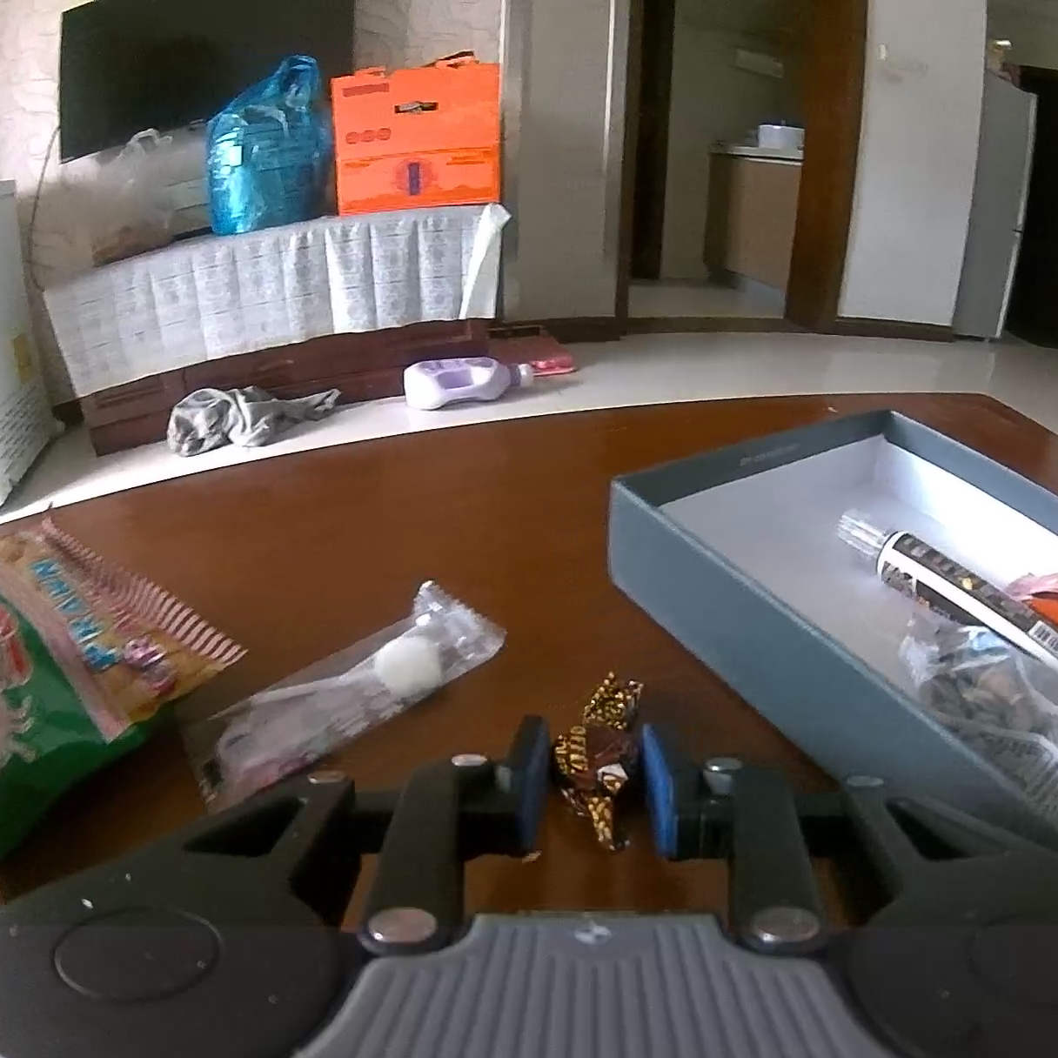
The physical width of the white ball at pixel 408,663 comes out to 2.1 cm.
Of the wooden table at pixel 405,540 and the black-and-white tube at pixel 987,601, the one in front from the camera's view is the black-and-white tube.
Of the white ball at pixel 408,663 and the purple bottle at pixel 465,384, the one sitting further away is the purple bottle.
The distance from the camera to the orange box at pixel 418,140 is 138.7 cm.
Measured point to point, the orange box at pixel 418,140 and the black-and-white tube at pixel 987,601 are 175.9 cm apart.
